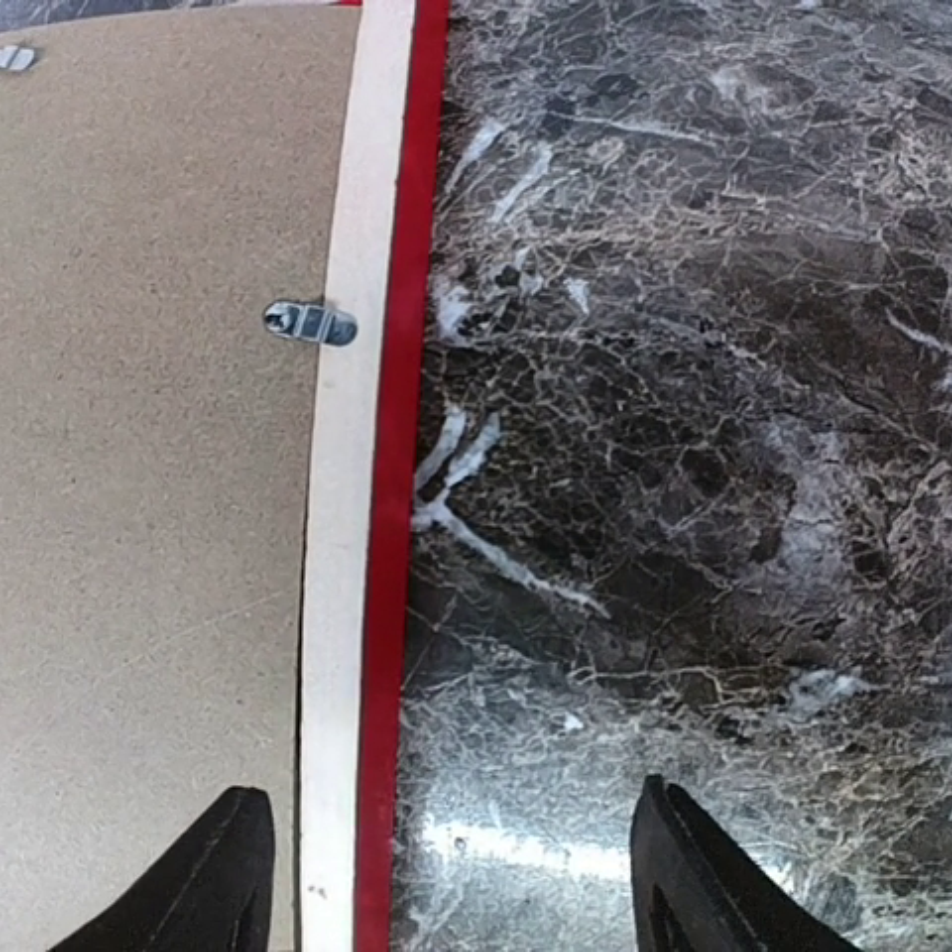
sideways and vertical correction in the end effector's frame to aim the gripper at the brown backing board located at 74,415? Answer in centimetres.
left by 9.6 cm, up by 3.5 cm
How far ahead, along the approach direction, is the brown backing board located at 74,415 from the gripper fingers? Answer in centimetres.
8.3 cm
